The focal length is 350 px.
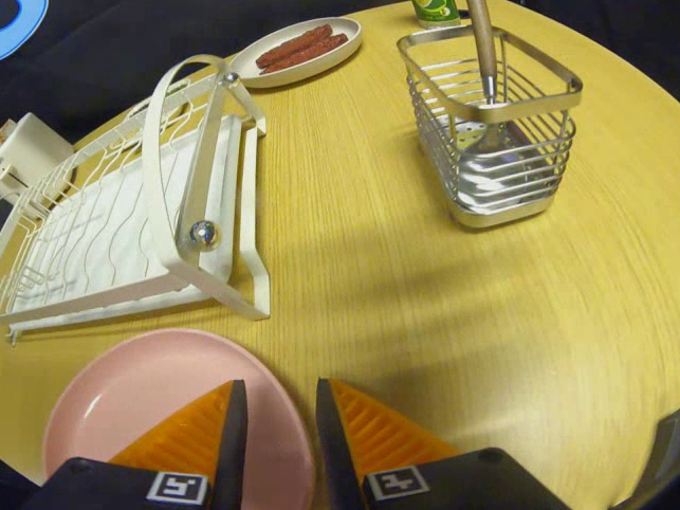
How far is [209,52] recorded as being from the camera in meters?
0.553

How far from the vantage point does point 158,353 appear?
0.682 ft

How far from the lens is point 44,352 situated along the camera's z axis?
264 mm

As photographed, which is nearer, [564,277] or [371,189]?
[564,277]

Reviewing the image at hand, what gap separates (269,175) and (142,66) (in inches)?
21.91

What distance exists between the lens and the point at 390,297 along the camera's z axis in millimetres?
195

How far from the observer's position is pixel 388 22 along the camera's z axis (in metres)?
0.397

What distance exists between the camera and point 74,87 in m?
0.506

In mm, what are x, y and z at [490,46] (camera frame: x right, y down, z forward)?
(101, -144, 162)

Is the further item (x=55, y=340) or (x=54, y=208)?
(x=54, y=208)

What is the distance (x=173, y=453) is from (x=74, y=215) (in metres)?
0.464

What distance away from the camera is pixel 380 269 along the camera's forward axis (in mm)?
206

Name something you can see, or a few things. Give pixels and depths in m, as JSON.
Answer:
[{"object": "oval dish", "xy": [301, 51], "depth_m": 0.379}, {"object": "round wood-grain table", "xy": [441, 296], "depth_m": 0.185}]

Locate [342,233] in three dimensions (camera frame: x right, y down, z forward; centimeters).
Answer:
(0.2, -1.6, 23.0)

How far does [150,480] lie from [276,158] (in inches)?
11.55

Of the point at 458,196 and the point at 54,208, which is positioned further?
the point at 54,208

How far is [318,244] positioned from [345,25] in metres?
0.393

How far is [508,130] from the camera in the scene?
20.3 cm
